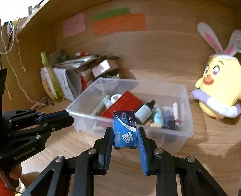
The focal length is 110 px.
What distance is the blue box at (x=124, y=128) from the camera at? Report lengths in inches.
The depth is 4.9 inches.
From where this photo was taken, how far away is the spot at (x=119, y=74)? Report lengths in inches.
Estimated at 15.5 inches.
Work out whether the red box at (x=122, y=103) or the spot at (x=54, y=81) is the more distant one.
The spot at (x=54, y=81) sits farther back.
